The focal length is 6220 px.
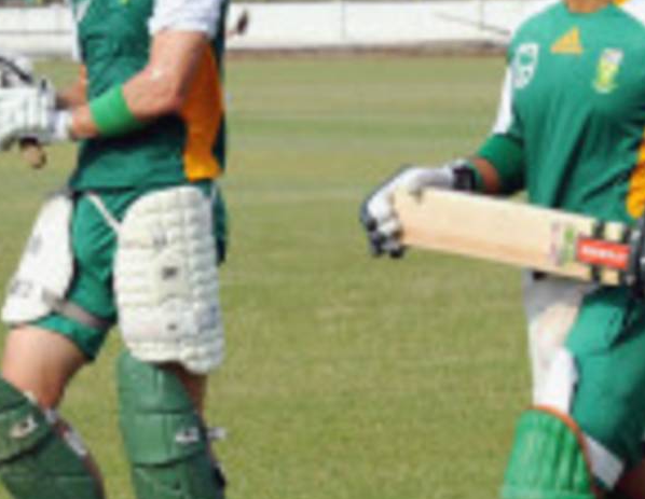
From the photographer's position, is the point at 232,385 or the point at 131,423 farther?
the point at 232,385

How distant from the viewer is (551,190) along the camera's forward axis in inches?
525

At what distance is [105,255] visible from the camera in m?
16.8

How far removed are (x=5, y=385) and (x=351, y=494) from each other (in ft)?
19.5

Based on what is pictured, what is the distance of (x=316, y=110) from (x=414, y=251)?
105 feet

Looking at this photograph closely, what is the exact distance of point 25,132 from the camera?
54.2 ft

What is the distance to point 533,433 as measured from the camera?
12.6m

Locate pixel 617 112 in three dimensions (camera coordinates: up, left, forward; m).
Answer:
(0.29, -0.62, 13.11)

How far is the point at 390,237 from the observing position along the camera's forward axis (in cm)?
1329

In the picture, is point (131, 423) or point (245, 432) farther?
point (245, 432)

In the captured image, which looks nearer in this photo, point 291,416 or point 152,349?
point 152,349

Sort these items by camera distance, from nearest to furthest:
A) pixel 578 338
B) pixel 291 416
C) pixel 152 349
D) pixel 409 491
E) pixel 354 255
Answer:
pixel 578 338 < pixel 152 349 < pixel 409 491 < pixel 291 416 < pixel 354 255

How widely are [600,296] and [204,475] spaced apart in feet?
12.6

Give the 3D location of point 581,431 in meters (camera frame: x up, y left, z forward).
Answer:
(-0.37, -0.53, 12.63)

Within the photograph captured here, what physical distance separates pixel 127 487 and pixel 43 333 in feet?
22.0

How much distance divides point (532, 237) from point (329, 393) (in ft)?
49.3

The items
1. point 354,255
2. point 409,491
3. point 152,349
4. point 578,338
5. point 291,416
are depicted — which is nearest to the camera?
point 578,338

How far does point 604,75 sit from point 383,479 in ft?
32.9

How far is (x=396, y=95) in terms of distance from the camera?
78.1 m

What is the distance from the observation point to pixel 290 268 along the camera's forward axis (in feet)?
127

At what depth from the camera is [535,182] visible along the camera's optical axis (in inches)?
529

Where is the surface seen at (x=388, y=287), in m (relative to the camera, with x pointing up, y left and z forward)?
(-0.22, -0.39, 36.75)

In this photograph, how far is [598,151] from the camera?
43.4ft
